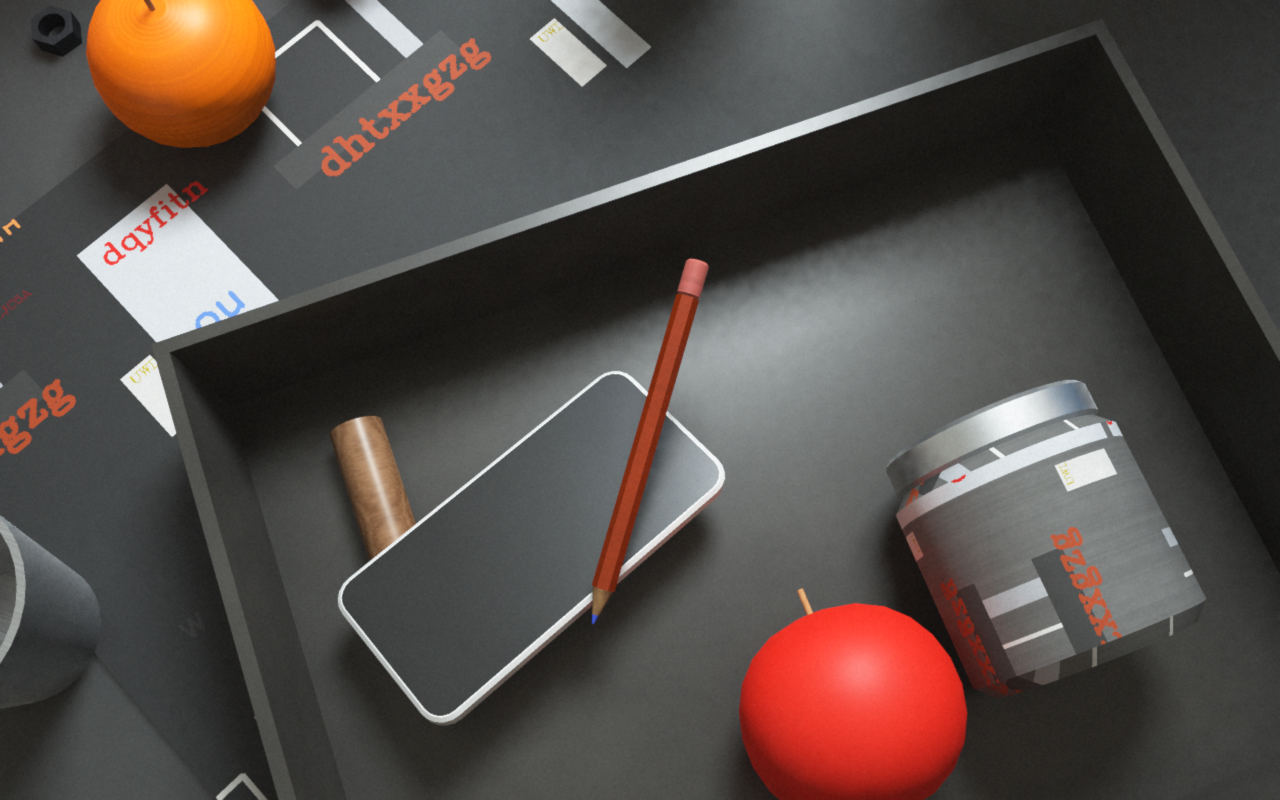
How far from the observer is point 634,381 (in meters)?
0.503

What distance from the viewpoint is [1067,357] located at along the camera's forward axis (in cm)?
52.9

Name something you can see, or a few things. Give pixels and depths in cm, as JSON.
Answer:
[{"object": "phone", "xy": [521, 549], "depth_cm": 47.1}, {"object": "nut", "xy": [50, 23], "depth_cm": 57.7}]

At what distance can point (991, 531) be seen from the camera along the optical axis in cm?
42.5

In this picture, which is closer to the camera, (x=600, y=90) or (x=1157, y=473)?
(x=1157, y=473)

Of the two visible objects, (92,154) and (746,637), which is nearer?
(746,637)

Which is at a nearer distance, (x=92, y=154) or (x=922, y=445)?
(x=922, y=445)

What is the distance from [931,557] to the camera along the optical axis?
0.448 meters

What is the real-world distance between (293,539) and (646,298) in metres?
0.183

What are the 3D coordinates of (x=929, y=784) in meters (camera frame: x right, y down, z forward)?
(0.100, 0.133, 0.416)

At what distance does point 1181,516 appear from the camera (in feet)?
1.670

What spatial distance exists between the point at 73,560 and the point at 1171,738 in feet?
1.496

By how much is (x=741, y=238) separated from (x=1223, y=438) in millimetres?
222

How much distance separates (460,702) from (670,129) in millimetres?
278

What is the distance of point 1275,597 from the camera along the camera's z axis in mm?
499

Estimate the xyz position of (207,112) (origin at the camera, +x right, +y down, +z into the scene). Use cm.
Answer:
(-18.4, -12.3, 51.4)

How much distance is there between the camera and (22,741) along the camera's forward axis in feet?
1.593

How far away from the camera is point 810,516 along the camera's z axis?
1.668 ft
